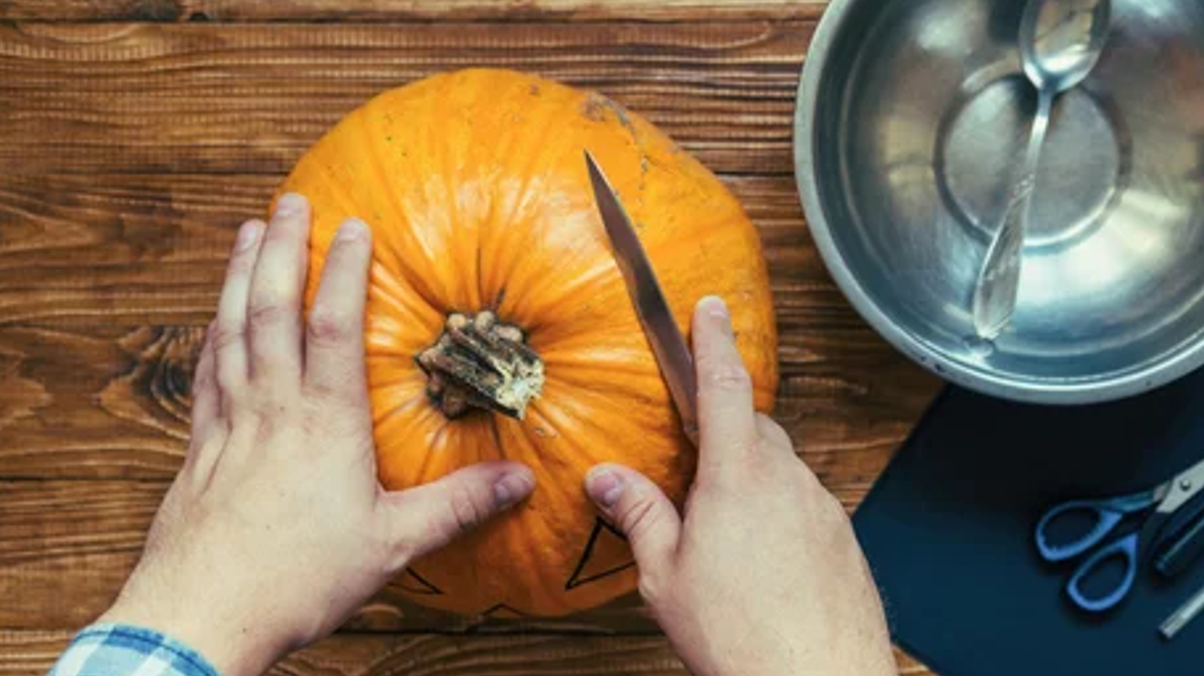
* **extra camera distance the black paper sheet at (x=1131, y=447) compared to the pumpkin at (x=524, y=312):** 0.15 m
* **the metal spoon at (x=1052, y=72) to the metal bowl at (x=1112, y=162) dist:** 0.06 m
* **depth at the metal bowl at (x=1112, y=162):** 1.03 m
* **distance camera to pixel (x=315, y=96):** 1.04 m
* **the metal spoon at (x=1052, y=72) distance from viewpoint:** 1.01 m
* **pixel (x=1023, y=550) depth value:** 1.05 m
